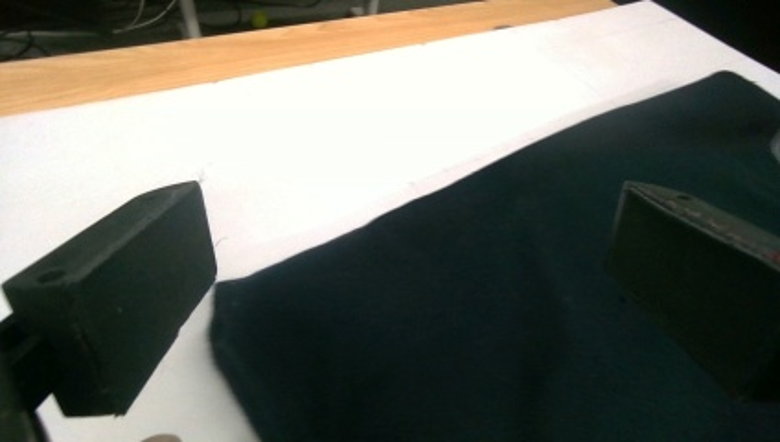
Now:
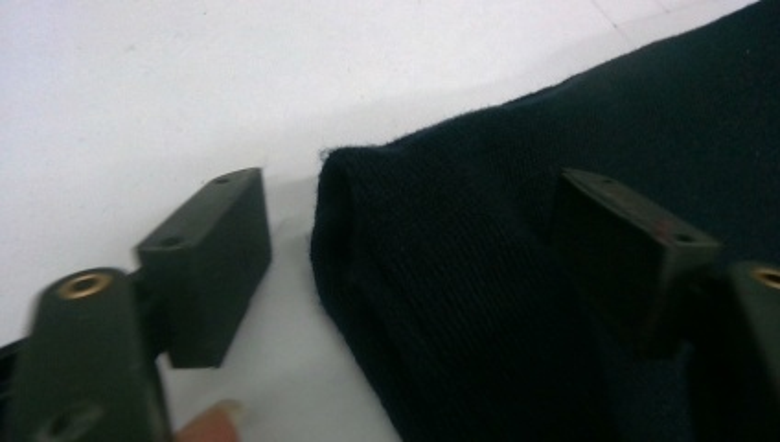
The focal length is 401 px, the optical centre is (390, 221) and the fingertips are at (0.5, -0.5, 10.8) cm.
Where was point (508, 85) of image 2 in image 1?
[336, 226]
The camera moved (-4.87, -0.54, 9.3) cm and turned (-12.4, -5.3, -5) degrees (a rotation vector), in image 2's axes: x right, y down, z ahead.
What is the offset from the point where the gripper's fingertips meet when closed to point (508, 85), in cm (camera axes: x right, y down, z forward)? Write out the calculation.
Same point in image 1: (336, 226)
Lens distortion: small
Without the rotation = (336, 226) rotated by (12.4, 5.3, 5) degrees = (376, 135)
Parallax in x = 376 - 508 = -132 px
Pixels from centre = 376 - 390 = -14 px
Depth = (focal length * move right - pixels from centre * move ahead) / parallax = (401 * (-4.87) - (-14) * 9.3) / (-132) = (-1952.87 - (-130.2)) / (-132) = -1822.67 / (-132) = 13.8 cm
Right of the camera = (x - centre x) * depth / focal length = (508 - 390) * 13.8 / 401 = 4.1 cm
Down from the camera = (y - centre y) * depth / focal length = (85 - 221) * 13.8 / 401 = -4.7 cm
From the fingertips = (right, down, depth) - fingertips = (4.1, -4.7, 13.8) - (0.5, -0.5, 10.8) = (3.6, -4.2, 3.0) cm
Between the fingers? no
